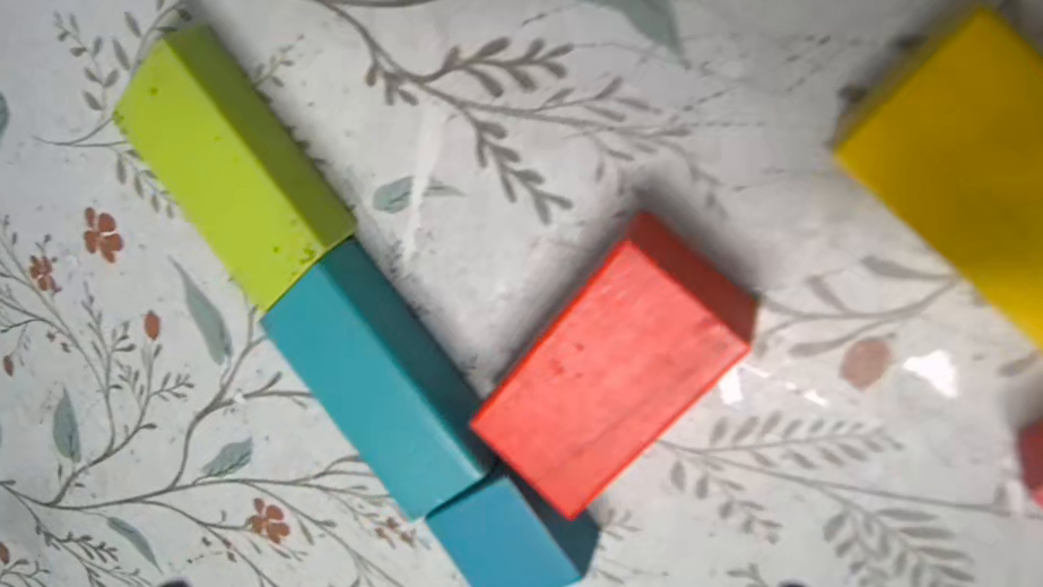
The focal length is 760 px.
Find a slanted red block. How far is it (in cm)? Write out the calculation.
Pixel: (613, 361)
Opposite edges: (526, 481), (711, 261)
Size in pixels = sqrt((711 - 526)^2 + (481 - 261)^2) = 287 px
Physical size ≈ 6.1 cm
Depth = focal length * physical size / size in pixels = 760 * 6.1 / 287 = 16.2 cm
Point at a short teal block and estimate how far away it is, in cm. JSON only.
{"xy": [505, 544], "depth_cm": 17.6}
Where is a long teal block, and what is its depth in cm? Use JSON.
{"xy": [376, 378], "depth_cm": 17.8}
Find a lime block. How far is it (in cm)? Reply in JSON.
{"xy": [235, 165], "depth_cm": 17.5}
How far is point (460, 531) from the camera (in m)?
0.18
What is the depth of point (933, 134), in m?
0.11
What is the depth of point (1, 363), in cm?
27.2
